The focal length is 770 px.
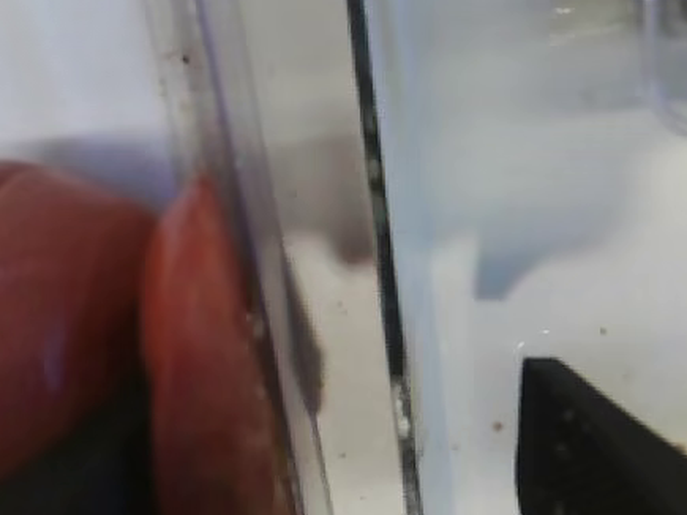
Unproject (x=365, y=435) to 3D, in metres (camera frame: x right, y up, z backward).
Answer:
(0.005, -0.038, -0.168)

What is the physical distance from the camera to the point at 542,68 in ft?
0.45

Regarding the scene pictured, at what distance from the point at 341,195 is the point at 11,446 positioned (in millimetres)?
75

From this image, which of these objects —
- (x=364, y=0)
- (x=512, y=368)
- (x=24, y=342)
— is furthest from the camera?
(x=512, y=368)

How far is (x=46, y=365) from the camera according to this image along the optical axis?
92mm

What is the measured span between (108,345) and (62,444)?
0.01 meters

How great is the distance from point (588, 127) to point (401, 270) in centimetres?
4.4

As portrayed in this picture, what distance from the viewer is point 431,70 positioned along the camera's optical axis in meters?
0.14

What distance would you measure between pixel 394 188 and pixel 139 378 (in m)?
0.06

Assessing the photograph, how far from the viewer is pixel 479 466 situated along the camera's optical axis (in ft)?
0.56

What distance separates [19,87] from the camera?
138mm

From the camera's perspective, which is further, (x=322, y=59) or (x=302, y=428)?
(x=302, y=428)

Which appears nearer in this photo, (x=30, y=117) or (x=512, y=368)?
(x=30, y=117)

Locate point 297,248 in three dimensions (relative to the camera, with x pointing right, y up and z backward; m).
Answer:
(-0.009, 0.002, -0.151)

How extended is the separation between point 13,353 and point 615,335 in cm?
11.6

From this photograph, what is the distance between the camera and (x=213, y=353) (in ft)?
0.32

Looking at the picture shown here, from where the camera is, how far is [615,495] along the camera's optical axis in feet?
0.28

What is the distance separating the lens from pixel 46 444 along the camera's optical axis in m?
0.09

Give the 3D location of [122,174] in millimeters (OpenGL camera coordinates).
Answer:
(-41, 15, -144)

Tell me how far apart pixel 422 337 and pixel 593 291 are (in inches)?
1.39

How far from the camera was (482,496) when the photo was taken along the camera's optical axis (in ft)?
0.57

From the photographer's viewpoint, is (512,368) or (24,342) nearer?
(24,342)

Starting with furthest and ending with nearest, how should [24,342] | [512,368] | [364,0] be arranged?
[512,368] → [364,0] → [24,342]
